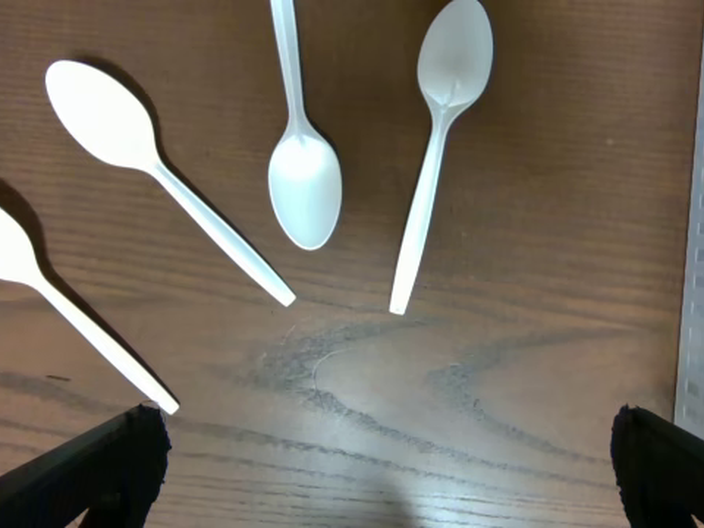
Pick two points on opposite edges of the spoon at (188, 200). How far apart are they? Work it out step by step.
Real size ≈ 17.2 cm
Edge pixels: (52, 64), (290, 303)
Apparent size = √((290 - 52)² + (303 - 64)²) = 337 px
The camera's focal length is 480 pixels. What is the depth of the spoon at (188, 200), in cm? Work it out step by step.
Distance from the camera = focal length · real size / apparent size = 480 · 17.2 / 337 = 24.5 cm
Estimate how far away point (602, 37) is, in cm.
24.5
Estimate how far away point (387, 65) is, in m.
0.248
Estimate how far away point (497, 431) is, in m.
0.259
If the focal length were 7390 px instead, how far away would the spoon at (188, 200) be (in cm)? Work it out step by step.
Distance from the camera = focal length · real size / apparent size = 7390 · 17.2 / 337 = 377.2 cm
